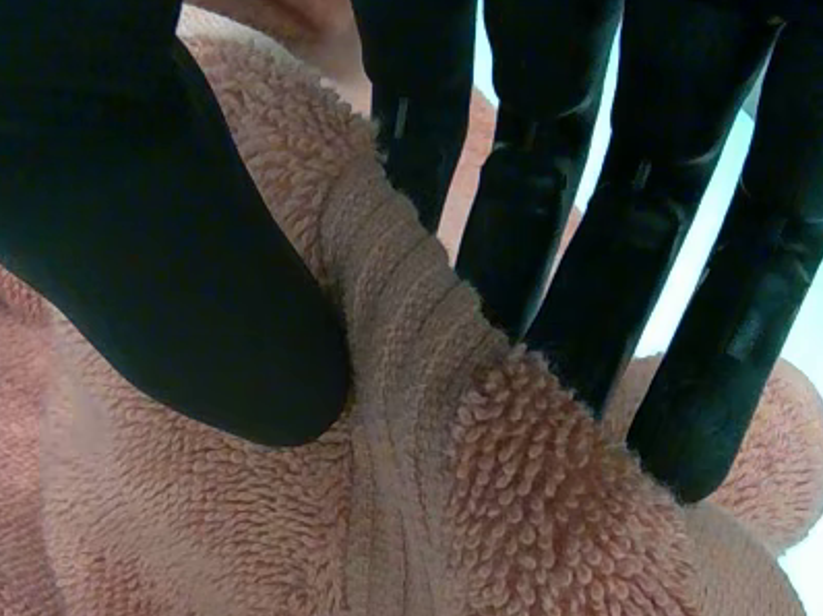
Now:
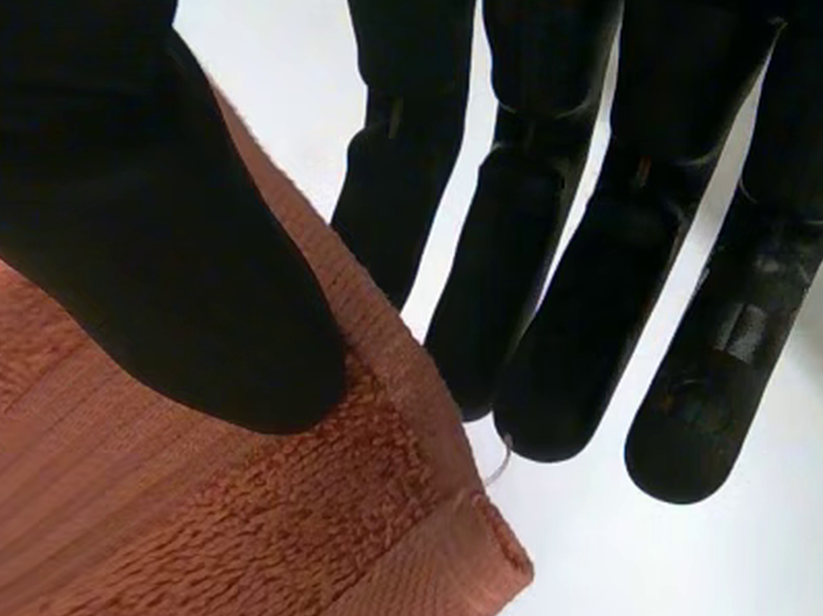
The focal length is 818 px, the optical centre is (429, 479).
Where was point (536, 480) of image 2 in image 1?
out of view
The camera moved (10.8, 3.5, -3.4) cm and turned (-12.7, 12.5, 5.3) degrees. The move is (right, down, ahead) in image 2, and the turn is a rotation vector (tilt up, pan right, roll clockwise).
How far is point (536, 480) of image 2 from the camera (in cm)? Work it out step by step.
Same point in image 1: out of view, so can't triangulate
Estimated depth ~ 38.0 cm
